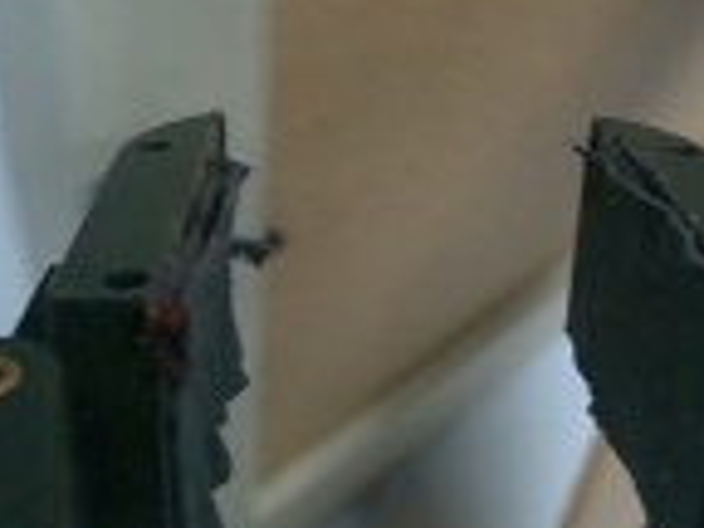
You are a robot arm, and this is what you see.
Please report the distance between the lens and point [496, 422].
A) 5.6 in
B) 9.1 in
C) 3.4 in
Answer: B)
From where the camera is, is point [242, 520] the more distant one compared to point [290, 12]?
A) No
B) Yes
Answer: B)
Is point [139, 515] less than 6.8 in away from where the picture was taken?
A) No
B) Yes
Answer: B)
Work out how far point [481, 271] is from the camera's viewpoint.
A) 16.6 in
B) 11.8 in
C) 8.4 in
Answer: C)
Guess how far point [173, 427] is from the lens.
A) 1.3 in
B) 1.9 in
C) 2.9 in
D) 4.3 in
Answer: C)
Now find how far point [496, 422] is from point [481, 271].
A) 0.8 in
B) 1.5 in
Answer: B)
